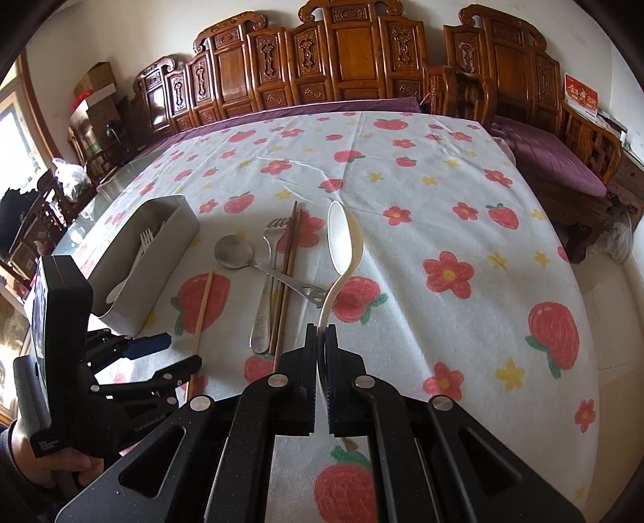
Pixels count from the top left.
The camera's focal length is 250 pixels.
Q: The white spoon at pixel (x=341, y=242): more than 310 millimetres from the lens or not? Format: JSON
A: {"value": false}
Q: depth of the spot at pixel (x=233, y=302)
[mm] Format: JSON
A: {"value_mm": 242}
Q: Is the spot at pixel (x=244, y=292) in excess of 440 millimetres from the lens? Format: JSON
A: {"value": false}
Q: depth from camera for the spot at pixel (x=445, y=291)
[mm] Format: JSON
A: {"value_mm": 211}
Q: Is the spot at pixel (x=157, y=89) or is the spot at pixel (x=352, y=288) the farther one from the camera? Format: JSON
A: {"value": "spot at pixel (x=157, y=89)"}
